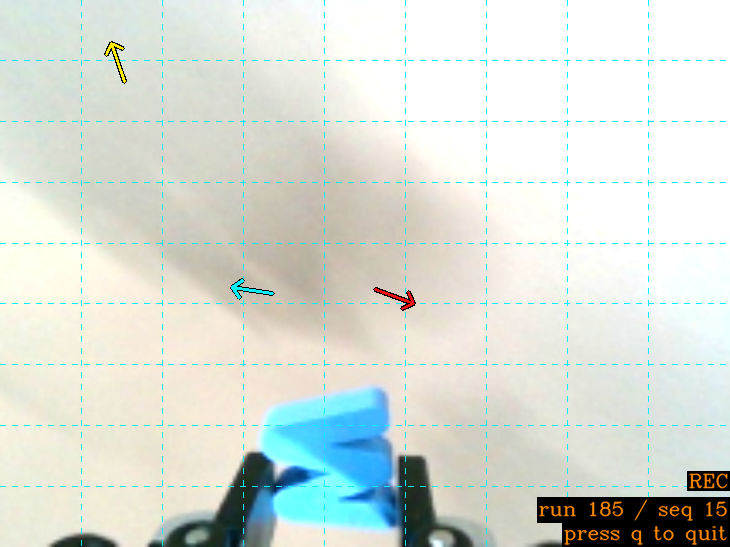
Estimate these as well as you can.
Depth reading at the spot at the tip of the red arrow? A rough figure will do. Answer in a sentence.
Seen from the camera, the spot at the tip of the red arrow lies at a depth of 0.21 meters.
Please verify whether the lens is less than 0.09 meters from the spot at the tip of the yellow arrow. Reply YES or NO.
NO
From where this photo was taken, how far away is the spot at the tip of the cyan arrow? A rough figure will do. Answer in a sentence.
Looking through the camera, the spot at the tip of the cyan arrow is about 0.23 meters away.
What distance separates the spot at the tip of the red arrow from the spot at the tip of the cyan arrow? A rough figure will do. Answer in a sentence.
Measured in 3D, the distance from the spot at the tip of the red arrow to the spot at the tip of the cyan arrow is 0.07 meters.
